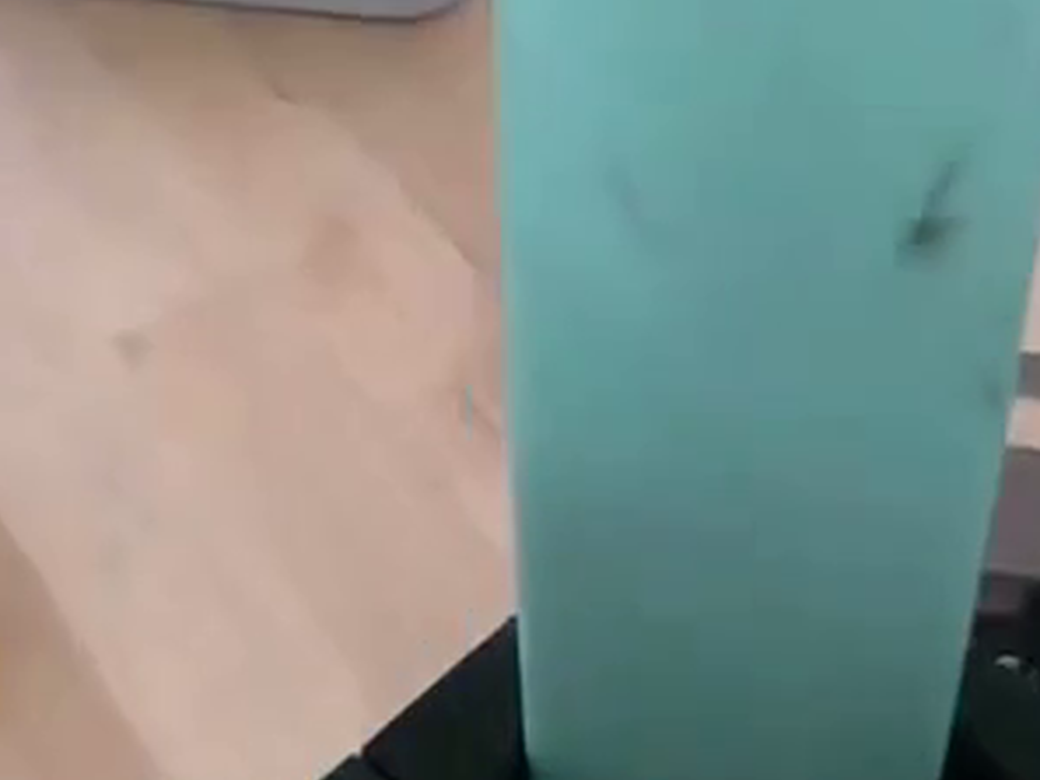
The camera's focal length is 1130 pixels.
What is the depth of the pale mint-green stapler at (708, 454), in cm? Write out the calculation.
Physical size: about 2.4 cm
Opposite edges: (512, 454), (999, 454)
Apparent size = 999 - 512 = 487 px
Distance from the camera = focal length * physical size / apparent size = 1130 * 2.4 / 487 = 5.6 cm
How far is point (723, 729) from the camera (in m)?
0.066
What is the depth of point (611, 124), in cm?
5.0
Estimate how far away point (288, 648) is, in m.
0.269
